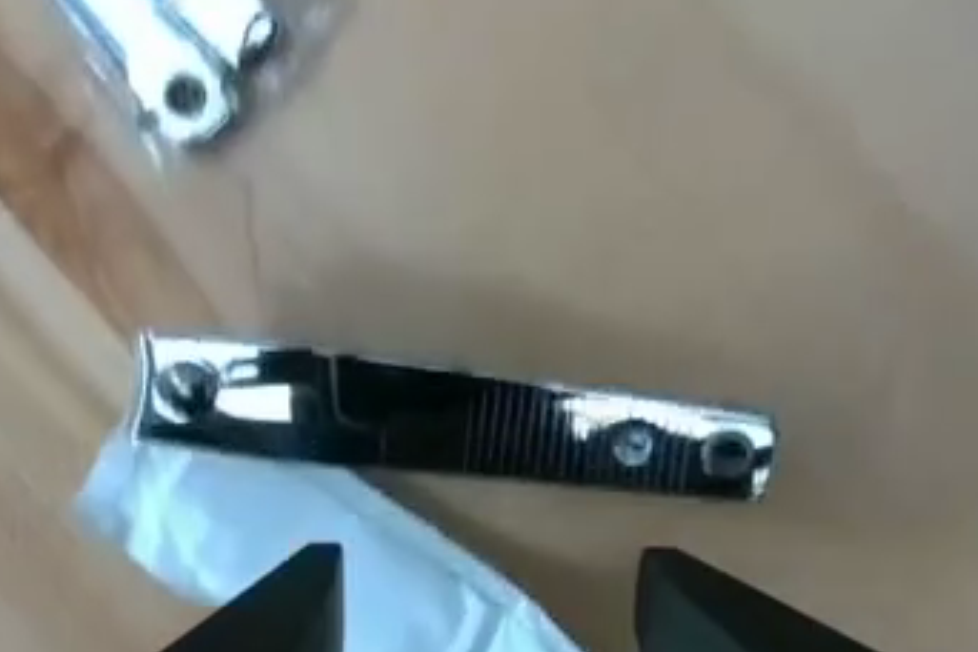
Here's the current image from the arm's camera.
Prompt: Estimate depth: the silver clipper.
Response: The photo places the silver clipper at a depth of 118 mm.

Prompt: Figure out the length of the silver clipper.
Response: The span of the silver clipper along its longest direction is 81 mm.

Prompt: Tell me how wide the silver clipper is.
Response: Measured across, the silver clipper comes to 13 mm.

